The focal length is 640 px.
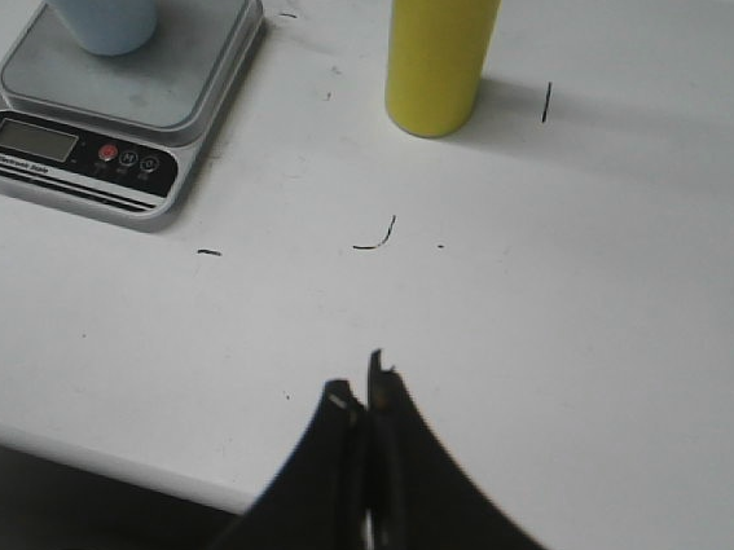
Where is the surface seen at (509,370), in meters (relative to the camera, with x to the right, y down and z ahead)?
(0.083, 0.055, 0.375)

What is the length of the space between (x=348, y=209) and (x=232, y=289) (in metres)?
0.092

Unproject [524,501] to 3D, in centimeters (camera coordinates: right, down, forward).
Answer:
(8.3, 11.9, 34.5)

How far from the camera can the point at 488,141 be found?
447mm

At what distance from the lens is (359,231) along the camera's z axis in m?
0.412

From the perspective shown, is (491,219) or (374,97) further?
(374,97)

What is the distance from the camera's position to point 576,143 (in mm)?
449

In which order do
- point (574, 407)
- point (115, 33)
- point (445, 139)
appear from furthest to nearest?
1. point (445, 139)
2. point (115, 33)
3. point (574, 407)

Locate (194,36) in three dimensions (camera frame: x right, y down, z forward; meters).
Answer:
(-0.118, -0.163, 0.431)

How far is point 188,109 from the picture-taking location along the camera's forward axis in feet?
1.330

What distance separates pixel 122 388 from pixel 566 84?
36.8 cm

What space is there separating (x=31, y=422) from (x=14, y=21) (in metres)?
0.317

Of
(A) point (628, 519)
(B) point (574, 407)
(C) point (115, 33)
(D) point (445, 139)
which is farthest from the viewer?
(D) point (445, 139)

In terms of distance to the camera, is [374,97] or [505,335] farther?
[374,97]

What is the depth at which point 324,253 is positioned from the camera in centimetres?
40.5

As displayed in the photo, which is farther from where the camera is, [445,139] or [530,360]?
[445,139]

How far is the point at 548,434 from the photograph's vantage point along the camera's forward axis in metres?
0.360

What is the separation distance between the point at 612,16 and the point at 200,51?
1.049 feet

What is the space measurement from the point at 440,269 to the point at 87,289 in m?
0.218

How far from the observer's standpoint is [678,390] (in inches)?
14.69

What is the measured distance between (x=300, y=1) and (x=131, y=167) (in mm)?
202

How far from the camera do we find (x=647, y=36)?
49.4cm

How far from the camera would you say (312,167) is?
43.2 centimetres
